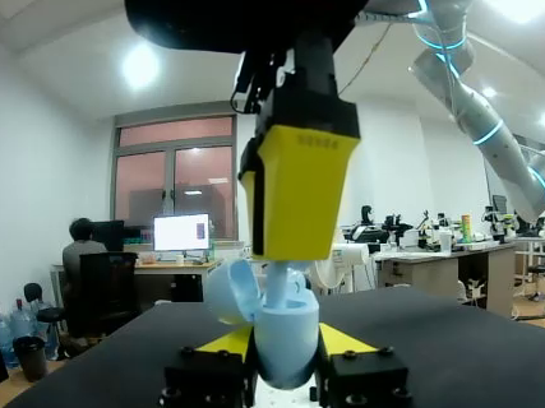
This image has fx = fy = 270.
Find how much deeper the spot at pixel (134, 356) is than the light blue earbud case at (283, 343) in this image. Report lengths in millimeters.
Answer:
215 mm.
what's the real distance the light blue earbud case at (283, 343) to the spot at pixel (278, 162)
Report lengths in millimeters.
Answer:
58 mm.
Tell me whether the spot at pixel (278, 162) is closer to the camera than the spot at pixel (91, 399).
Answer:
Yes.
